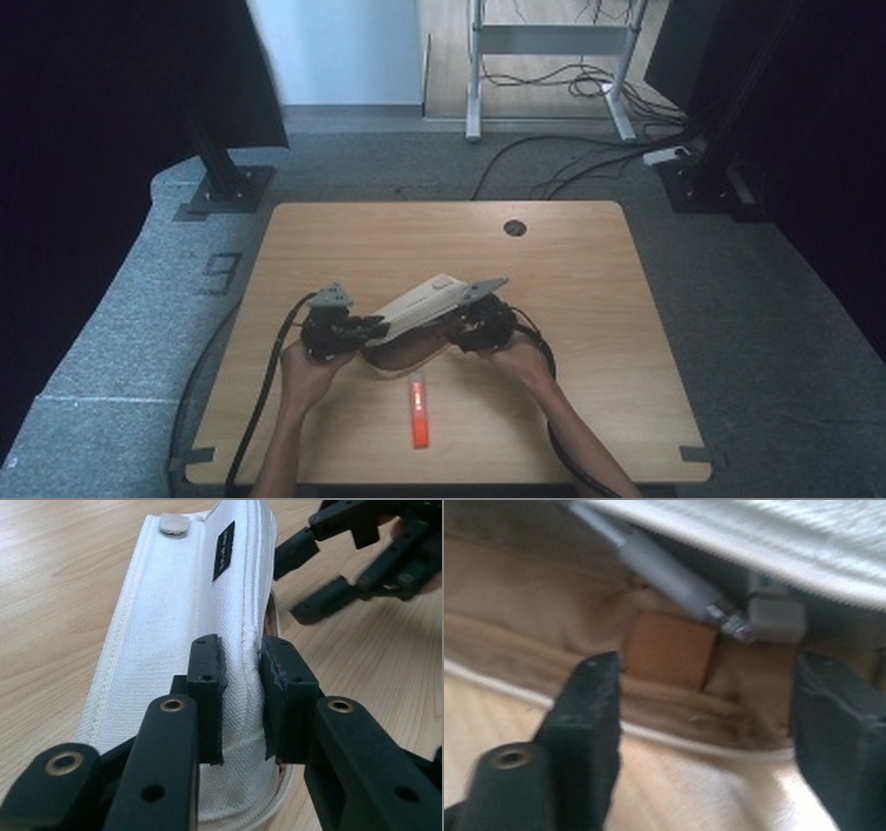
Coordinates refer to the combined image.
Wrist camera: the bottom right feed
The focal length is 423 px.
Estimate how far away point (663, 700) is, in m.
0.131
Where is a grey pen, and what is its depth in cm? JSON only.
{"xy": [667, 574], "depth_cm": 14.0}
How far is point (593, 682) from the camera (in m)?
0.082
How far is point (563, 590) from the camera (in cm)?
15.3
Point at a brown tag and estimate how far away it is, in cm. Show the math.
Pixel: (672, 649)
Endpoints: (628, 640), (708, 660)
Size in pixels = sqrt((708 - 628)^2 + (660 - 640)^2) = 82 px
Physical size: about 2.6 cm
Depth = focal length * physical size / size in pixels = 423 * 2.6 / 82 = 13.4 cm
